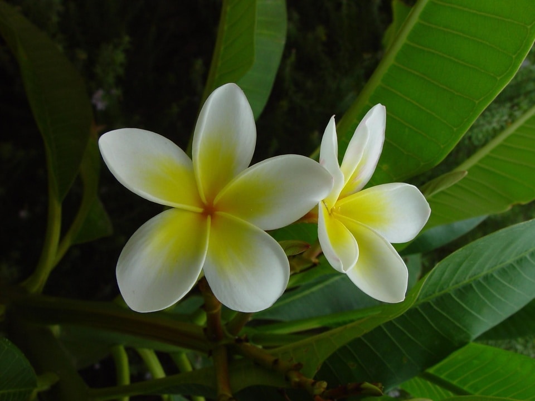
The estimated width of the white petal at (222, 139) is 1.8 centimeters.
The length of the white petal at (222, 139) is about 3.7 centimeters.
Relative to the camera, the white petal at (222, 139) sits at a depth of 21.8 centimeters.
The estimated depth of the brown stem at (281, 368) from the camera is 25.4 centimeters.
